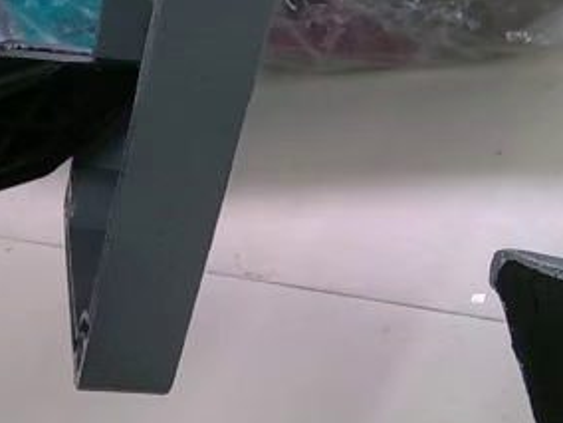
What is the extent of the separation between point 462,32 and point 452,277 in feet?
0.465

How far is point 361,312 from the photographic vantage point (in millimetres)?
313

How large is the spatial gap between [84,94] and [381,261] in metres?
0.192

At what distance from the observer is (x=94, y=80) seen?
0.167m

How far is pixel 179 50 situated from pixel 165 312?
1.84 inches

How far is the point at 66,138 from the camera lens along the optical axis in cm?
16.9

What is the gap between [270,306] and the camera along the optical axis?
0.335m

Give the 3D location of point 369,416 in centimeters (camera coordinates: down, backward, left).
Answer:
(7.0, -27.1, -3.0)

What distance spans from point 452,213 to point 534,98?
73 mm

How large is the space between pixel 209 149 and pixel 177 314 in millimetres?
31

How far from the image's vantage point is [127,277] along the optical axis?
0.133 m

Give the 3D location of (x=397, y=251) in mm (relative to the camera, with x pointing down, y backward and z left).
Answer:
(17, -334, -47)

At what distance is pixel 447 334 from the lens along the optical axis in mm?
290

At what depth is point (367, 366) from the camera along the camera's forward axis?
0.290 meters

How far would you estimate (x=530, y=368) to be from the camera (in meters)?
0.099

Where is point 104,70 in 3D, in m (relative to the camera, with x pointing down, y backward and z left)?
(-0.031, -0.168, 0.039)

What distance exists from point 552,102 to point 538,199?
59mm

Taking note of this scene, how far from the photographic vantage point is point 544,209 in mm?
322
